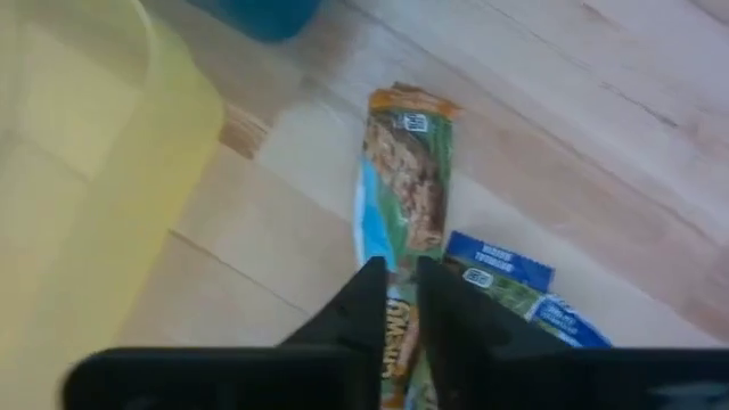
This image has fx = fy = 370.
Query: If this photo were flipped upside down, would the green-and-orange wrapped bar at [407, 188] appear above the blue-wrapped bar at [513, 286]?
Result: no
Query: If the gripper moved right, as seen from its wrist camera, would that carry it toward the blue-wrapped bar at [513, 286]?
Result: yes
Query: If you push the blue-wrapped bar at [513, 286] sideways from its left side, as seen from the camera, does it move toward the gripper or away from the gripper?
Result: away from the gripper
